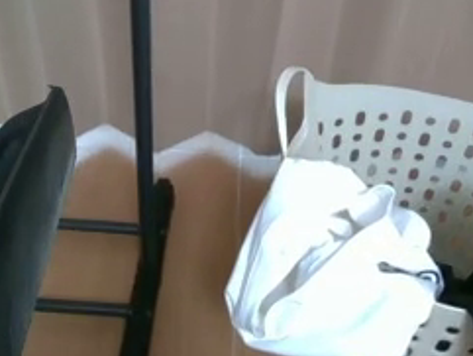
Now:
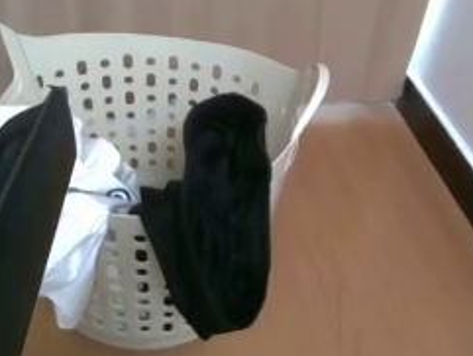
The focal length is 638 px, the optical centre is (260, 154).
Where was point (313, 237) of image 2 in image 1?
out of view
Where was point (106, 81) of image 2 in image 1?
[379, 134]
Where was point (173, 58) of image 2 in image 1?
[455, 121]
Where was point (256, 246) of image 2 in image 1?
out of view
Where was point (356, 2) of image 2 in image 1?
out of view
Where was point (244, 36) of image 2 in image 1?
out of view
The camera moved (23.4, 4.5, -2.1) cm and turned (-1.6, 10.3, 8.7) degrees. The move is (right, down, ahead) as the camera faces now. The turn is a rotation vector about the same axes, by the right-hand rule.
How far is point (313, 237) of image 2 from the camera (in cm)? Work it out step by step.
Same point in image 1: out of view, so can't triangulate
Depth by eye ≈ 112.8 cm
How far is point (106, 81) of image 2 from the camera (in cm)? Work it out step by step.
Same point in image 1: (379, 134)
Lens distortion: small
Corrected for the turn = (379, 134) rotated by (1.6, -10.3, -8.7) degrees = (258, 108)
Parallax in x = 258 - 106 = 152 px
Pixels from centre = 258 - 260 = -2 px
Depth = (focal length × move right - pixels from centre × move ahead) / parallax = (638 × 23.4 - (-2) × (-2.1)) / 152 = (14929.2 - 4.2) / 152 = 14925 / 152 = 98.2 cm
